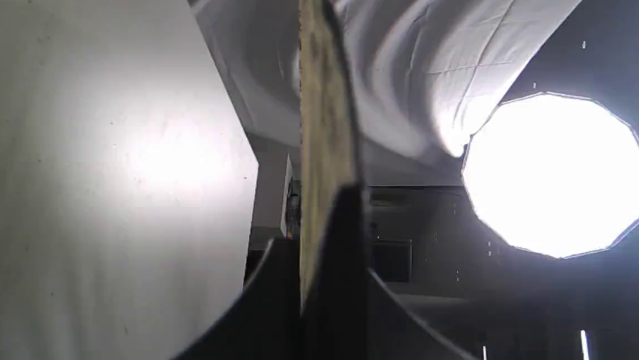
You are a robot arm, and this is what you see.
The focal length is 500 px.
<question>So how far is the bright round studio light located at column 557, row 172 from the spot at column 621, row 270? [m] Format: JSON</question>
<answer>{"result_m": 1.53}</answer>
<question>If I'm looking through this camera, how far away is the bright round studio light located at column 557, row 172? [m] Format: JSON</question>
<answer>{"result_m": 2.91}</answer>
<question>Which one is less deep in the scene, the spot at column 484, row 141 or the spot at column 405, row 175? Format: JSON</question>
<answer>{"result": "spot at column 484, row 141"}</answer>
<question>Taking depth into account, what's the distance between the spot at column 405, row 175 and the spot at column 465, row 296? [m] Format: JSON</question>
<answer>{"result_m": 2.30}</answer>
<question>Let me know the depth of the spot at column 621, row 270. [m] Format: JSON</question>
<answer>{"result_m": 3.90}</answer>
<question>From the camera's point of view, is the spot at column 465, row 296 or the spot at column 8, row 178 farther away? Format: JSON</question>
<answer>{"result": "spot at column 465, row 296"}</answer>
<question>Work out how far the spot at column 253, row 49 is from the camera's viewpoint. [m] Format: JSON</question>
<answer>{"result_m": 1.96}</answer>
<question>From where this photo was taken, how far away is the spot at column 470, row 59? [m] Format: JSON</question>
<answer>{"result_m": 2.17}</answer>
